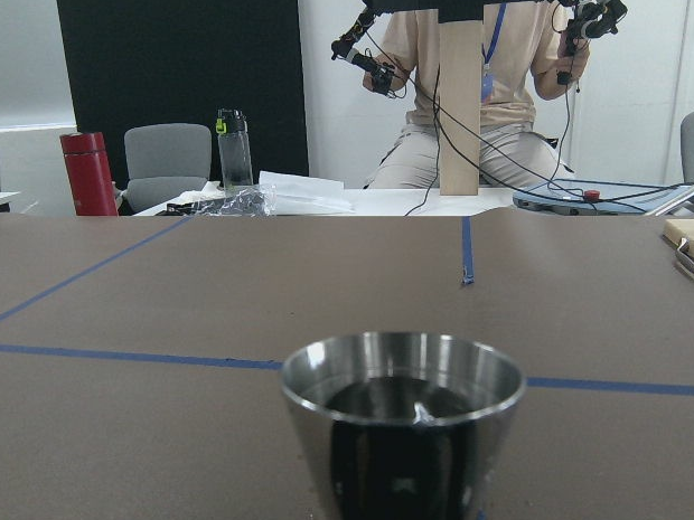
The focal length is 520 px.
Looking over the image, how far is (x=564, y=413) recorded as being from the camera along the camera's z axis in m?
0.289

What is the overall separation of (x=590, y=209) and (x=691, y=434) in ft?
2.661

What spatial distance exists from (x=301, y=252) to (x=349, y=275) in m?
0.101

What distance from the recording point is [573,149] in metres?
2.428

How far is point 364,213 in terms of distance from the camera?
1167 millimetres

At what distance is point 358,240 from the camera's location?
0.615 metres

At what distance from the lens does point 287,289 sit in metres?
0.487

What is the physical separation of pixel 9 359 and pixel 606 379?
1.362 feet

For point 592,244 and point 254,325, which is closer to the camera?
point 254,325

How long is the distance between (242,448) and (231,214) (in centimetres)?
77.5

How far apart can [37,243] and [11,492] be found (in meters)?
0.516

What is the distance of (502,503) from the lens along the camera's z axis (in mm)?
231

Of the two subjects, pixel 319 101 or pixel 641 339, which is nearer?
pixel 641 339

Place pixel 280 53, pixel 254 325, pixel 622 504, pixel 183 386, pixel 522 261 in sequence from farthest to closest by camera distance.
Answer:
1. pixel 280 53
2. pixel 522 261
3. pixel 254 325
4. pixel 183 386
5. pixel 622 504

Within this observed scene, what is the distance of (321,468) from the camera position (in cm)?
22.1

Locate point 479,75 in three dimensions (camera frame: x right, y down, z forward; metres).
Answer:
(0.304, -0.423, 1.191)

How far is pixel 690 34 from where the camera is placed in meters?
2.195

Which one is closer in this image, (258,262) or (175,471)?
(175,471)

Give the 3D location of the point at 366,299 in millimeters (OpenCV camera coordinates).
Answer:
(17, 34, 454)

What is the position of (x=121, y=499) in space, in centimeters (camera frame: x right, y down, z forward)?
(-10.7, 11.4, 24.7)

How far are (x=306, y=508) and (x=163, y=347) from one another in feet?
0.662

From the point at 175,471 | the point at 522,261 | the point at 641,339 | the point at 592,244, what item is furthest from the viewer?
the point at 592,244

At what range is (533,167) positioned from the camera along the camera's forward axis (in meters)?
1.465
